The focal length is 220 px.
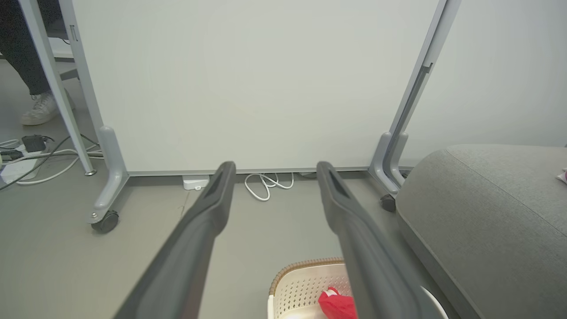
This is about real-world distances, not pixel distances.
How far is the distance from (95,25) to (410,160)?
117.2cm

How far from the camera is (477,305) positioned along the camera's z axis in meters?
0.41

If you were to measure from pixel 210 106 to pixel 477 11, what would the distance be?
88.1cm

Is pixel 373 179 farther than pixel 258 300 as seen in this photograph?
Yes

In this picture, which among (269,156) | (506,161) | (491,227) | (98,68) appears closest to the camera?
(491,227)

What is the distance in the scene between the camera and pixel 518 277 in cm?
34.4

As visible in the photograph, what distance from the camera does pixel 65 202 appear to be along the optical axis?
0.67m

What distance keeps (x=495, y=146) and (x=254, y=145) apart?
0.69m

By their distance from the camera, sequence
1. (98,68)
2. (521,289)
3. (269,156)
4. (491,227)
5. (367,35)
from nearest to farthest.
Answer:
(521,289), (491,227), (98,68), (367,35), (269,156)

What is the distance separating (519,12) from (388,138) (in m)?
0.58

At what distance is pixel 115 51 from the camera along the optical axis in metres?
0.54

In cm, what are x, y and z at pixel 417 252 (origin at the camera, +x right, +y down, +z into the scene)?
(37.0, 27.6, 58.9)

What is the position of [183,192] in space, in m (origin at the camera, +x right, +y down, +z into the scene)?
(-0.360, 0.142, 0.776)

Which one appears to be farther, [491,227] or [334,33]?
[334,33]

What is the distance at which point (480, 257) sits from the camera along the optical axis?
0.41 metres

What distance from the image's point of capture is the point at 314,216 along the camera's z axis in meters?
0.75

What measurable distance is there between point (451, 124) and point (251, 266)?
3.052 feet

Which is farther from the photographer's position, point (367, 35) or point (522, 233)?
point (367, 35)

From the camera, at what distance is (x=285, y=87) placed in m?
0.67

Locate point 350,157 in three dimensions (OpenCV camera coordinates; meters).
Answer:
(0.270, 0.019, 0.876)

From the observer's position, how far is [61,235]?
22.62 inches

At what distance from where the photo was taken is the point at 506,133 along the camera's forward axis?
0.94 metres

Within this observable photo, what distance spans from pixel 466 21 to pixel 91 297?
126.7cm
